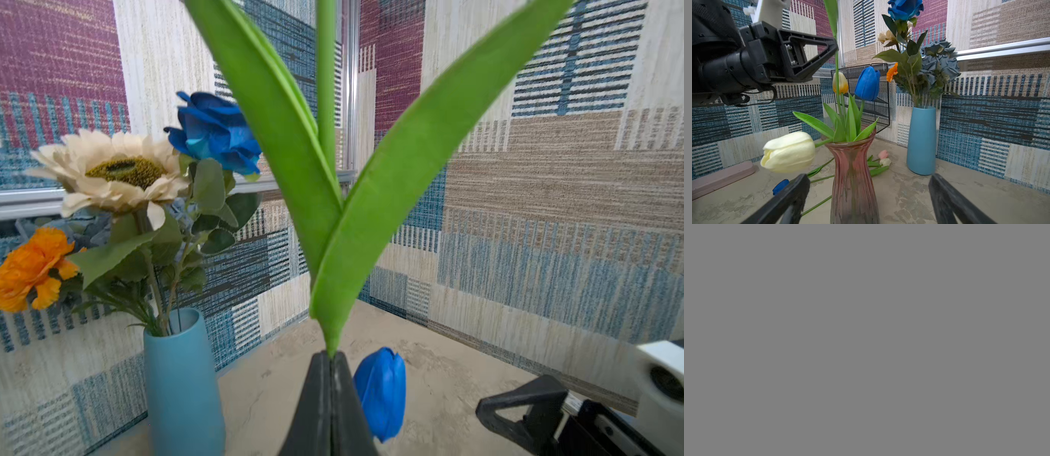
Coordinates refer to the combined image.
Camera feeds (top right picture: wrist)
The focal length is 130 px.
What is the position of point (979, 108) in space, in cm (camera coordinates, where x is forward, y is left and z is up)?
(45.4, -40.1, 0.7)

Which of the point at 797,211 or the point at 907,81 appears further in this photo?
the point at 907,81

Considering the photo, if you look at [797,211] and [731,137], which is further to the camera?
[731,137]

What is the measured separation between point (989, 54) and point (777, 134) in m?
0.93

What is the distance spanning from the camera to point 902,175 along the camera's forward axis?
0.44 meters

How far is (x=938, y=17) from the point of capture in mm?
480

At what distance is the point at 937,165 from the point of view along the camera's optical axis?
0.48m

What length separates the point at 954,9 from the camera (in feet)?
1.46

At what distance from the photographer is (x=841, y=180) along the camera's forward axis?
0.21 metres

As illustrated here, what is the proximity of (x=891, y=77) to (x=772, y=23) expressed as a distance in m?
0.36

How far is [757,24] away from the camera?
15.2cm

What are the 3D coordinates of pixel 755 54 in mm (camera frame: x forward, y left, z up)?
(157, 141, 66)

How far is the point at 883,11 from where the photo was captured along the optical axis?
61.7cm

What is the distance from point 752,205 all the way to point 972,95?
77.3 centimetres

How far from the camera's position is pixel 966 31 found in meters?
0.44

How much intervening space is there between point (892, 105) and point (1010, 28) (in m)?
0.48
